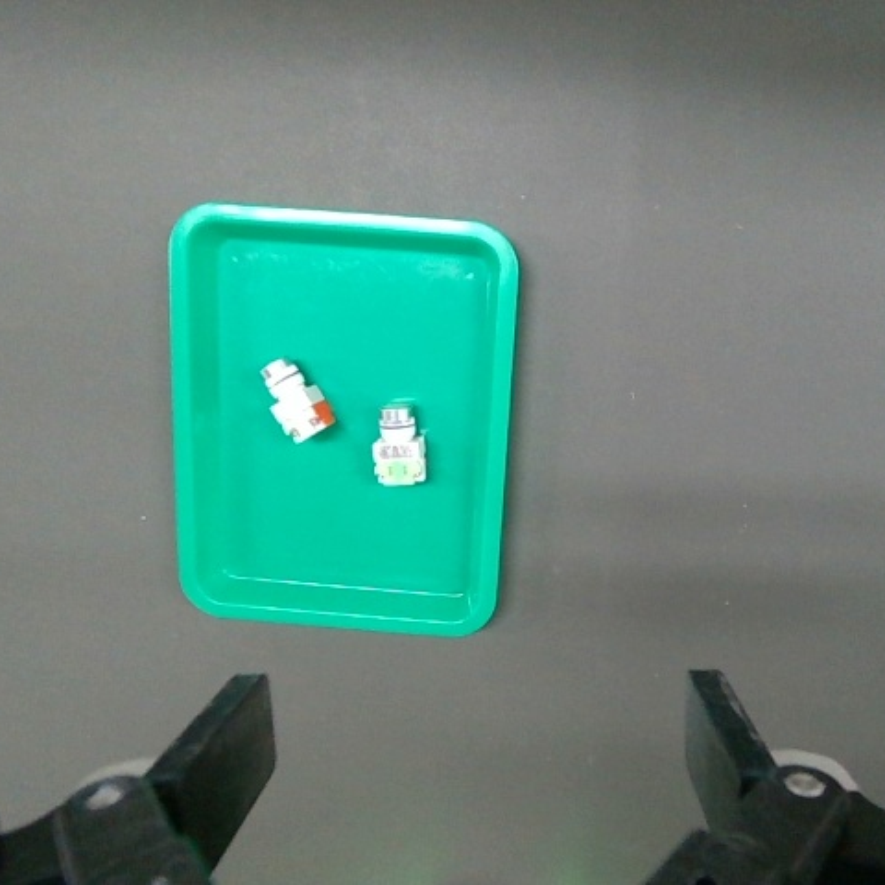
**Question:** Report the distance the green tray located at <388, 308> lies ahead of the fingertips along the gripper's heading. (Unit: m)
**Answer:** The green tray located at <388, 308> lies ahead of the gripper tips, along the gripper axis, by 0.416 m.

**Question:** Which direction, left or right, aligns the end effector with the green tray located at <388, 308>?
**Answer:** Relative to my fingers, the green tray located at <388, 308> is on my left.

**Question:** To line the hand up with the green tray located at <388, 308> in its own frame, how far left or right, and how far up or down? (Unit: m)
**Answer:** The in-plane displacement from the gripper axis to the green tray located at <388, 308> amounts to 0.101 m to the left and 0.139 m up.

